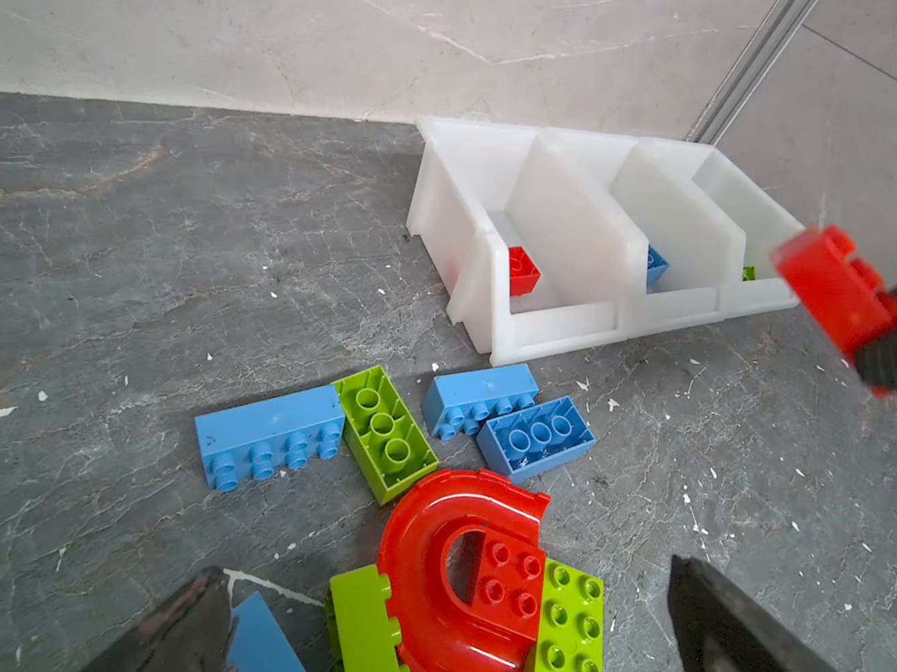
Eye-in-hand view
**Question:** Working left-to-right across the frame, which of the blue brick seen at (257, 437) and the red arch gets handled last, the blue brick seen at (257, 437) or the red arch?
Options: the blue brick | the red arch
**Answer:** the red arch

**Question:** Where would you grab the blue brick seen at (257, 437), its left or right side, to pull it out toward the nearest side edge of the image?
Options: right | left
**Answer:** left

